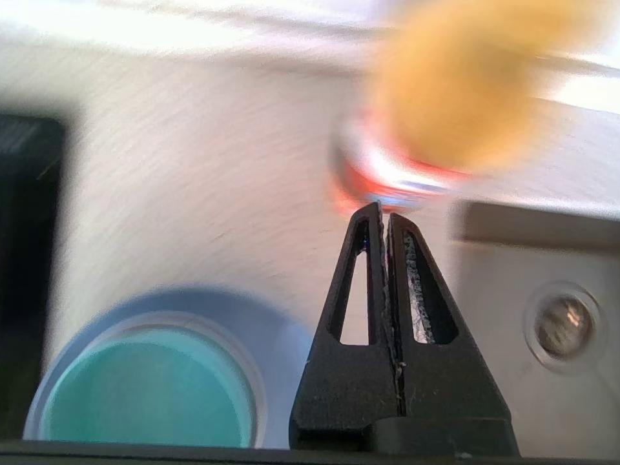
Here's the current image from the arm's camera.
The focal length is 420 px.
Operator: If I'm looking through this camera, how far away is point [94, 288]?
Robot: approx. 299 mm
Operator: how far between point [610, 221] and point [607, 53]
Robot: approx. 153 mm
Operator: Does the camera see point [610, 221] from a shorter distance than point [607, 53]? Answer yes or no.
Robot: no
